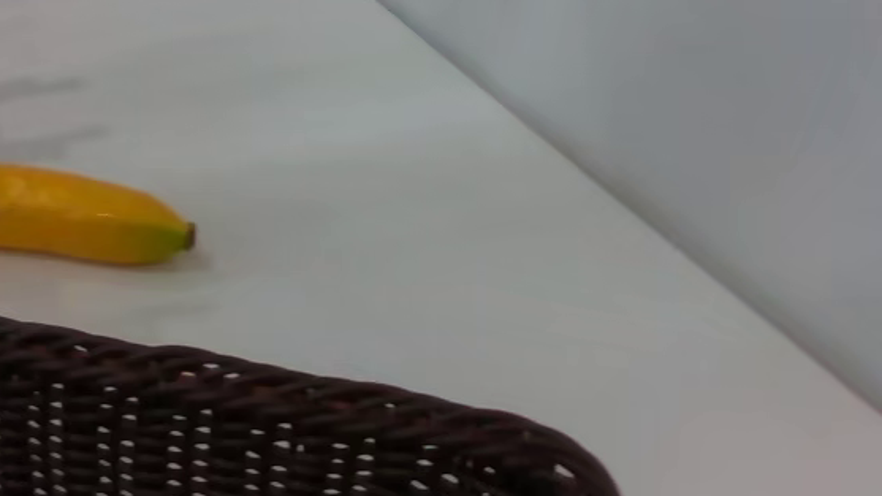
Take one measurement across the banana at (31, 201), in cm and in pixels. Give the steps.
Physical size ≈ 4.1 cm
Endpoints: (31, 253), (32, 167)
Size in the image = √((32 - 31)² + (253 - 167)²) = 86 px
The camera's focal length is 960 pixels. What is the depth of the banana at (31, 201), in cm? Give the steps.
Depth = focal length · physical size / size in the image = 960 · 4.1 / 86 = 45.8 cm
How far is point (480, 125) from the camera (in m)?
0.575
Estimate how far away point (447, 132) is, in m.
0.567
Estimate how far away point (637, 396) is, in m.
0.408
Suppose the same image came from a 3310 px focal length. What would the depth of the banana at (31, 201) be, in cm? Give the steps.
Depth = focal length · physical size / size in the image = 3310 · 4.1 / 86 = 157.8 cm
